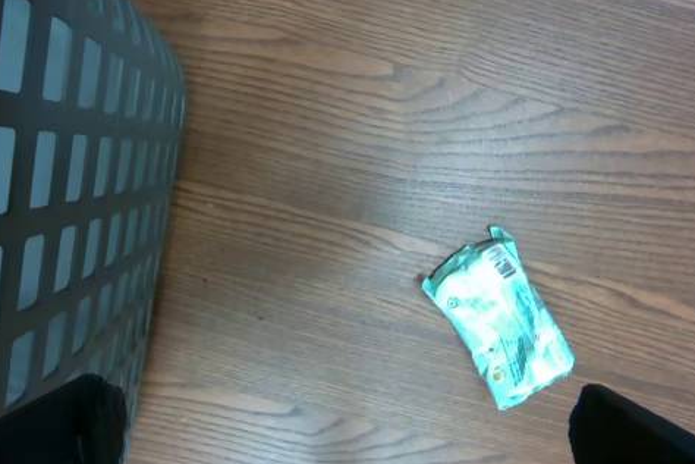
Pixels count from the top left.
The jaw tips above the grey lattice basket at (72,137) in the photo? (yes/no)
No.

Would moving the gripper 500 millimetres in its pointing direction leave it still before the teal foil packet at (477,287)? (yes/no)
no

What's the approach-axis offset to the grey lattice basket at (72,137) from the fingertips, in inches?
About 4.0 inches, forward only.

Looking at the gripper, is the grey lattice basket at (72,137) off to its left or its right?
Confirmed: left.

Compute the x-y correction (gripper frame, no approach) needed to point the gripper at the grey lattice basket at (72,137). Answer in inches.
The gripper should go 3.9 inches left and 1.1 inches up.

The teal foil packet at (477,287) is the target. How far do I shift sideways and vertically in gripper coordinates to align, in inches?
The in-plane displacement from the gripper axis to the teal foil packet at (477,287) amounts to 3.9 inches right and 4.7 inches down.

